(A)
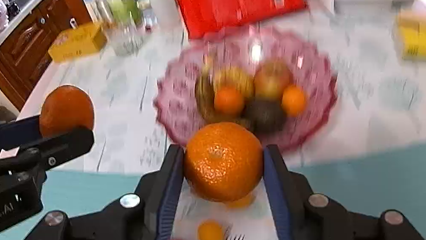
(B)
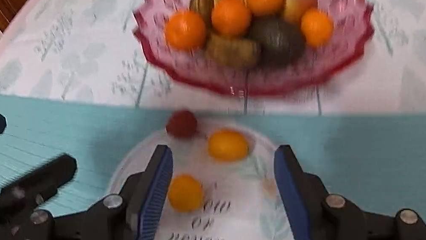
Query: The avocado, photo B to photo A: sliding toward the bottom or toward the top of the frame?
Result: toward the bottom
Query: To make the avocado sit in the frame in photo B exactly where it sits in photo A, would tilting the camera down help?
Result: no
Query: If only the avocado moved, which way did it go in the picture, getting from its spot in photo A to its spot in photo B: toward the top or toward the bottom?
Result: toward the top
